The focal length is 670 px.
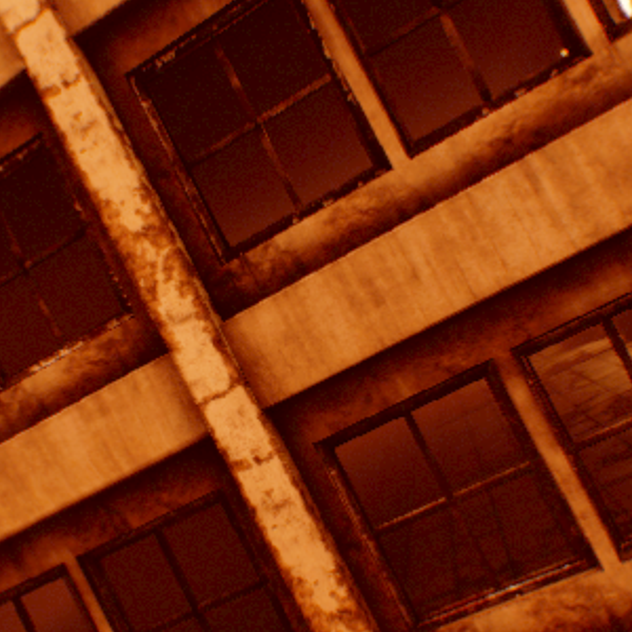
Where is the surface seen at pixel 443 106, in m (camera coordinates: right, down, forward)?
(2.34, -3.90, 13.18)

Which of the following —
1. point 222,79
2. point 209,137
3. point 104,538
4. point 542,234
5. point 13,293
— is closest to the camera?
point 542,234

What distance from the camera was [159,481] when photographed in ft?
16.4

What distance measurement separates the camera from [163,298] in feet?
15.6

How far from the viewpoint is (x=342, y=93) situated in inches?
188

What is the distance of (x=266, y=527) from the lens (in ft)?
15.3

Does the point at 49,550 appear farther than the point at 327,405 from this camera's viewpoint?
Yes

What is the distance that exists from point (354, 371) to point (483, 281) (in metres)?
1.05

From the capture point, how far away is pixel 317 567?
4609 millimetres

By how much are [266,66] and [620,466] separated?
582 cm

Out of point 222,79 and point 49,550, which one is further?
point 222,79

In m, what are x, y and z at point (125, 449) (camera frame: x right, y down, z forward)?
(-1.44, 1.01, 4.90)

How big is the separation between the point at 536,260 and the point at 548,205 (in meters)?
0.35

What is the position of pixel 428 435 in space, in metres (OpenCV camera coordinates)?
(2.32, 2.55, 14.27)

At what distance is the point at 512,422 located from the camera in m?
4.63

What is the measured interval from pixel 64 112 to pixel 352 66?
2072 millimetres

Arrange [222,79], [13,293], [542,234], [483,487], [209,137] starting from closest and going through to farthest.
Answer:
[542,234] < [483,487] < [222,79] < [209,137] < [13,293]

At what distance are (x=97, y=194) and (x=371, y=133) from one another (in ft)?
6.49

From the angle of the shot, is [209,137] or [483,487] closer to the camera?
[483,487]

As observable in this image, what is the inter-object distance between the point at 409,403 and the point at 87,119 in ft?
10.0

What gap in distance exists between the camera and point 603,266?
4.47 m

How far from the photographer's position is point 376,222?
4696mm

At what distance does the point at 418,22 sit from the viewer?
4.71m
